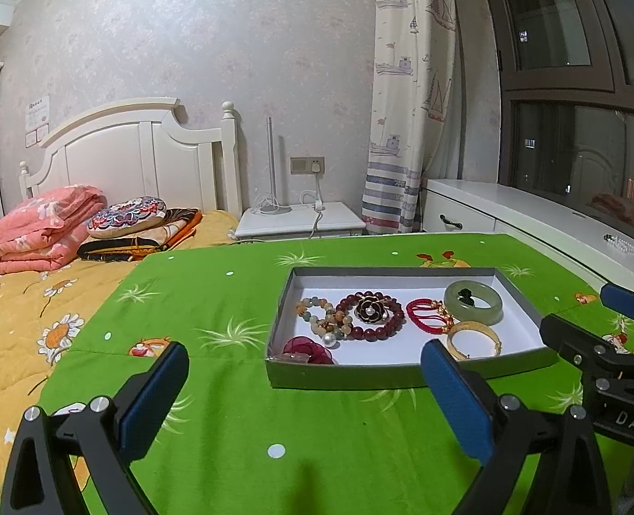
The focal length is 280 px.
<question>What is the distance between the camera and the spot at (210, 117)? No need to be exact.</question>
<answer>about 49 in</answer>
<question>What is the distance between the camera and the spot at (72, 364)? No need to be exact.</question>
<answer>about 8 in</answer>
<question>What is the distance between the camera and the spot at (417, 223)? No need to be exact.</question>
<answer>about 41 in</answer>
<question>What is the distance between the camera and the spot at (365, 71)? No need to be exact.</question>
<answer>about 49 in</answer>
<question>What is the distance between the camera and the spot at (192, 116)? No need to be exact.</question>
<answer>about 48 in</answer>
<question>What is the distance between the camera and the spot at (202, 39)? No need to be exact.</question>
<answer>about 41 in</answer>
